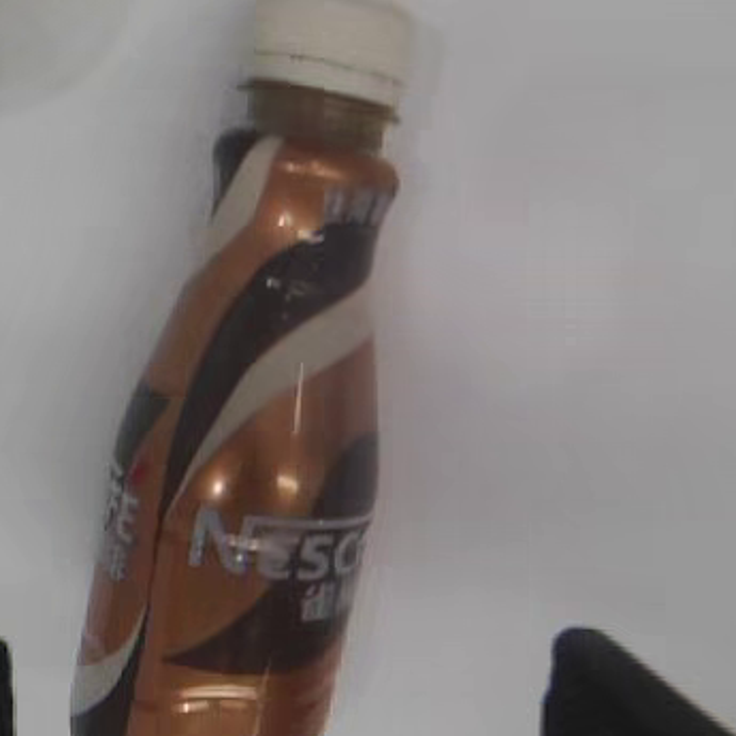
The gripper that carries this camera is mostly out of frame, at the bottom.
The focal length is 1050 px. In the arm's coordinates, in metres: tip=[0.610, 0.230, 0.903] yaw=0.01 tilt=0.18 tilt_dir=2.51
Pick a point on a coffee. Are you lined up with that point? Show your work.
Coffee: pixel (240, 410)
Where the gripper would land: (336, 479)
Gap right in the image ≈ -0.019 m
Gap up in the image ≈ 0.014 m
Image right, in the arm's axes = (cos(yaw), sin(yaw)) = (cos(0.01), sin(0.01)) = (1.000, 0.010)
Image up, in the arm's axes = (-sin(yaw), cos(yaw)) = (-0.010, 1.000)
Move = gap right × image right + gap up × image up = -0.019 × (1.000, 0.010) + 0.014 × (-0.010, 1.000) = (-0.019, 0.014) m
New position = tip + move = (0.610, 0.230) + (-0.019, 0.014) = (0.591, 0.244) m
Distance to move = √((-0.019)² + 0.014²) = 0.024 m
Lined up (within 0.02 m)? 0.024 ≥ 0.02, so no
